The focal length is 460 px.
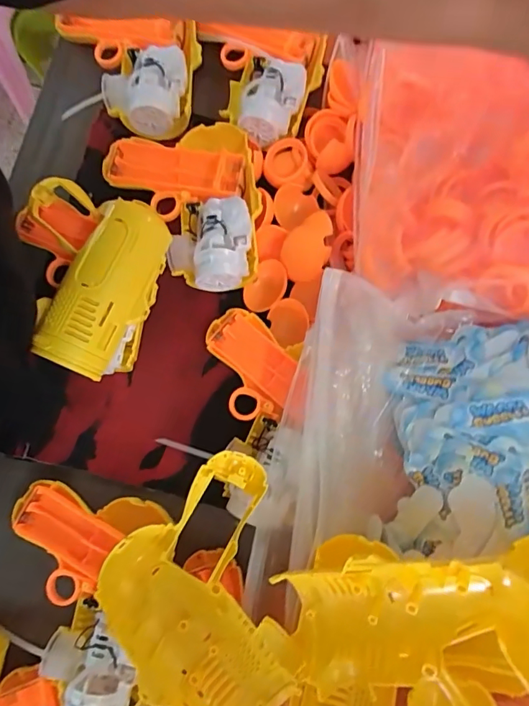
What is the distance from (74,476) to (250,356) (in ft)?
0.536

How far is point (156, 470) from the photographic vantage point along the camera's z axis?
14.04 inches

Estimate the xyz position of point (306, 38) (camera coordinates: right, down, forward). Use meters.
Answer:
(0.034, -0.257, 0.393)

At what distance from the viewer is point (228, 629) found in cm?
27.8

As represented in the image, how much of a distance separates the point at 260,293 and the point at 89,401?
160 mm

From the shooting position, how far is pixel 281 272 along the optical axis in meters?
0.368

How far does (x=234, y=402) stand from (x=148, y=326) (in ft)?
0.301

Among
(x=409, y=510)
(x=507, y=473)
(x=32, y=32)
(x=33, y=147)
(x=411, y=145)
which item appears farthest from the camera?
(x=32, y=32)

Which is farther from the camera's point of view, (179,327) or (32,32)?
(32,32)

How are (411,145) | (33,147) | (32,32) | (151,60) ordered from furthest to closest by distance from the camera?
1. (32,32)
2. (33,147)
3. (151,60)
4. (411,145)

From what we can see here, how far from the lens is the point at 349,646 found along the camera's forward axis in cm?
25.0

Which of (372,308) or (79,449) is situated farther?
(79,449)

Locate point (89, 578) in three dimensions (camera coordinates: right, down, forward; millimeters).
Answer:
(-120, 155, 313)

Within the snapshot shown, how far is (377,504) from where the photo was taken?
11.92 inches

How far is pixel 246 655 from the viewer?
27.6 centimetres

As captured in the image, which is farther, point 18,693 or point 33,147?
point 33,147

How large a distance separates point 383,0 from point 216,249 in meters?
0.206

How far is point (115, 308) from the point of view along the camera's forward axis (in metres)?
0.329

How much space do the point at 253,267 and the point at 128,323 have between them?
103 mm

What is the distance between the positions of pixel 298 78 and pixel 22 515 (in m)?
0.398

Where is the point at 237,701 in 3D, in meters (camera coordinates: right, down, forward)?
(-0.016, 0.205, 0.265)

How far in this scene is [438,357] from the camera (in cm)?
30.0

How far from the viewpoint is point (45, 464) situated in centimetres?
35.3
